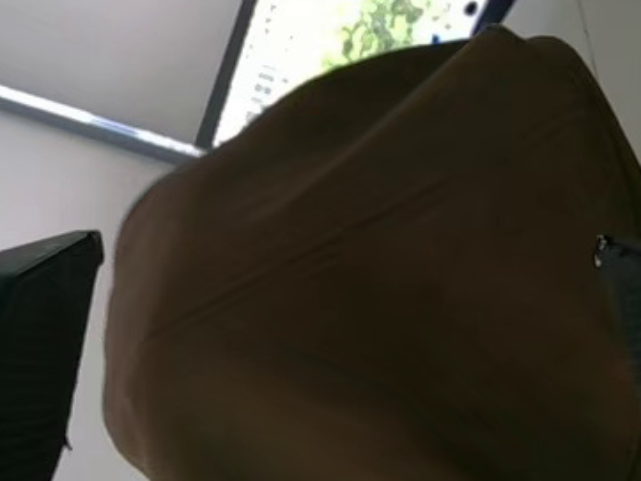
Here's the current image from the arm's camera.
Input: depth from camera for the surface at <247, 137>
Give it in mm. Just the number.
Output: 226
Input: What's the z-distance of the surface at <115, 82> from the camera, in mm? Just the number.
Output: 1017
Input: How far back from the lens is the surface at <94, 151>, in mm? Just the number.
Output: 932
Input: camera to the surface at <608, 243> distance pls
Give it in mm. Just the number.
Output: 108
Input: what depth is the surface at <29, 269> at
Give it in mm. Just the number.
Output: 78
Input: How far away does the surface at <64, 356> sit from the point where this was shot, in mm? Just the number.
Output: 88
